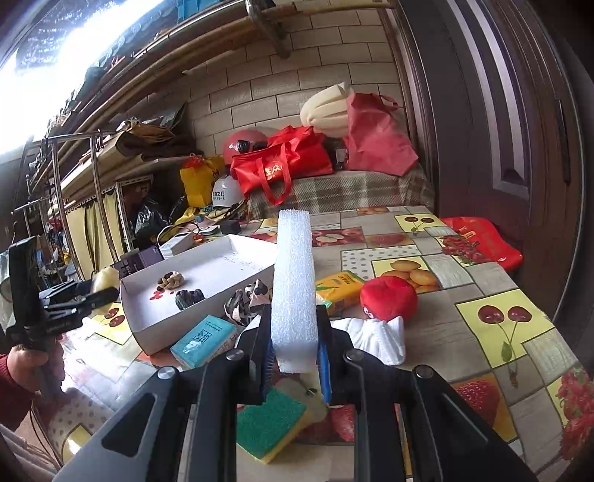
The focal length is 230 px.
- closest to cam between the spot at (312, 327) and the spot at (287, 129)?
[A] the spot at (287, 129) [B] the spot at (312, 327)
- B
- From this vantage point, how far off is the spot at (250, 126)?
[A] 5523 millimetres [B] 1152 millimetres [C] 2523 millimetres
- B
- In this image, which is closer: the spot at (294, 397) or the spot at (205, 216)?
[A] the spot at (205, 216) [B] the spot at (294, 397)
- B
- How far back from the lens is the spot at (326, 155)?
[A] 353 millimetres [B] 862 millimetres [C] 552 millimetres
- B
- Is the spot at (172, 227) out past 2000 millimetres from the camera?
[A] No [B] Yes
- A
